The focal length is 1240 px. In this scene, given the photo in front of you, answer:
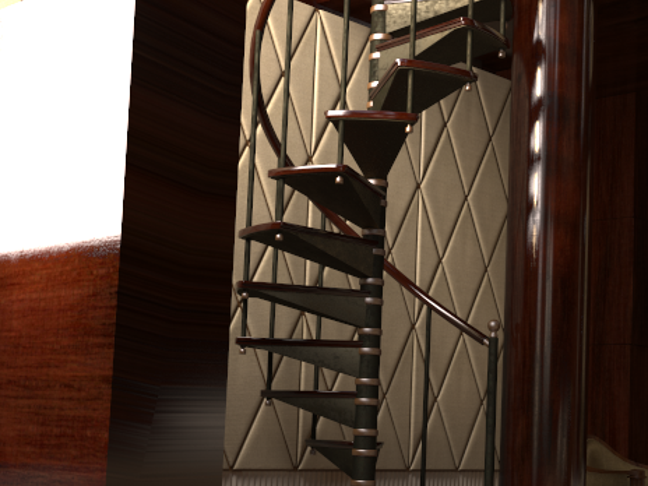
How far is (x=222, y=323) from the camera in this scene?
2876mm

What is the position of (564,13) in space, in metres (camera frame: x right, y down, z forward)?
(0.86, -0.82, 4.40)

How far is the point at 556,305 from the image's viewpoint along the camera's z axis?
167 inches

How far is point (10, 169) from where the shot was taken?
3.10 m

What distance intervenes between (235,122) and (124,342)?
1.96 feet

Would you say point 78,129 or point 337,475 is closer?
point 78,129

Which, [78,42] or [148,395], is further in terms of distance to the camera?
[78,42]

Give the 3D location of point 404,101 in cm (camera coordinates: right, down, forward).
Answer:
(26, -46, 403)

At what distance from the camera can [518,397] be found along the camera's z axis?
4.25m

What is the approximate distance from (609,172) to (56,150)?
3.59 m

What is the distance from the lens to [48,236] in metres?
2.93

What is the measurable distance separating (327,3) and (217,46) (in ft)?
6.92

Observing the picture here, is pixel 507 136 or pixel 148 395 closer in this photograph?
pixel 148 395

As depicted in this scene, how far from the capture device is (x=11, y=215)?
121 inches

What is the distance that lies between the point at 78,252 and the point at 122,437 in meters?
0.44

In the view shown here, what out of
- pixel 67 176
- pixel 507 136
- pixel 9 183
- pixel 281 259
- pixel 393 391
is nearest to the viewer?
pixel 67 176

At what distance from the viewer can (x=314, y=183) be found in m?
3.91

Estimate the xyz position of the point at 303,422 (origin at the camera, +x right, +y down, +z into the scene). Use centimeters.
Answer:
(-7, 67, 462)

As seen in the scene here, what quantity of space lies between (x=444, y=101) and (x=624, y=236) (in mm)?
1197

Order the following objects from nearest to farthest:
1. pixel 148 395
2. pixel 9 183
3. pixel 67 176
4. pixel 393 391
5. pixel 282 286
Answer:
pixel 148 395
pixel 67 176
pixel 9 183
pixel 282 286
pixel 393 391

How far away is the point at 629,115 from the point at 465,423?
177 cm

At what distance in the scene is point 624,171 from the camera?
19.3 feet

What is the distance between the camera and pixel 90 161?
9.32ft
